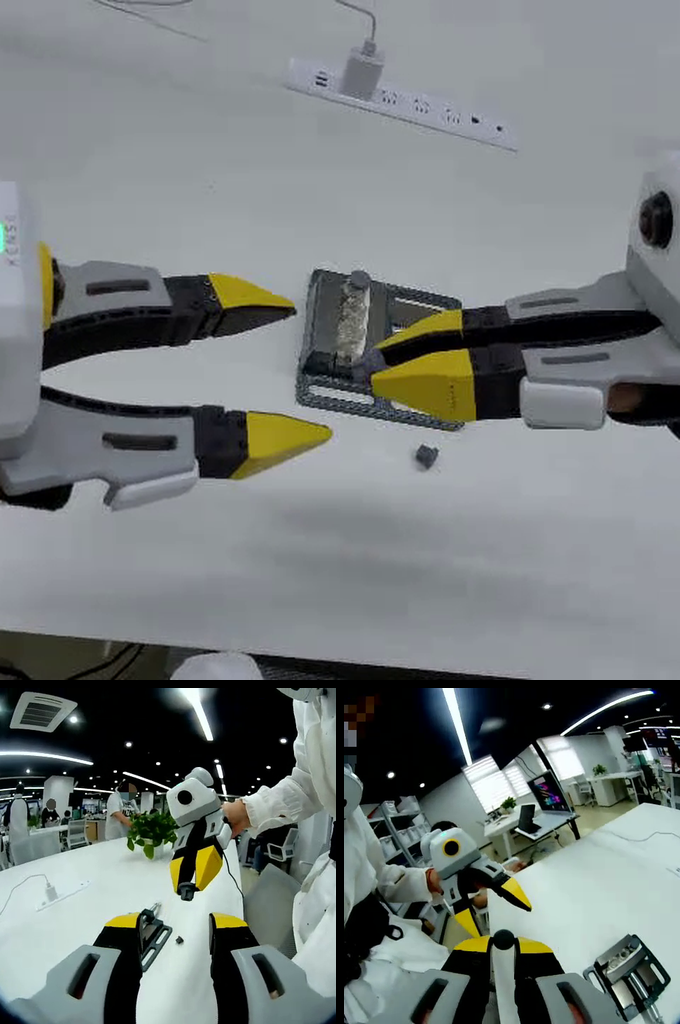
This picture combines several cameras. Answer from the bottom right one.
**From this vantage point, how far off is point (587, 754)? A rough figure will do. Answer in a sentence.**
Looking through the camera, point (587, 754) is about 12 feet away.

**So how far away from us is point (379, 821) in this picture? A rough figure will do. Answer in a sentence.**
Point (379, 821) lies at roughly 4 feet from the camera.

**camera to point (431, 812) distance pls
A rough figure will do. Answer in a sentence.**
From the lens, point (431, 812) is about 13 feet away.

**What distance is point (405, 835) from the camera at? A rough figure will do. Answer in a sentence.**
Point (405, 835) lies at roughly 5 feet from the camera.

**Between point (617, 900) and point (594, 800), how much farther out is the latter? A rough figure will do. Answer in a sentence.**
Point (594, 800) sits deeper in the scene than point (617, 900), by 10 feet.

**distance camera point (402, 841)
A rough figure will do. Answer in a sentence.**
The depth of point (402, 841) is 5 feet.

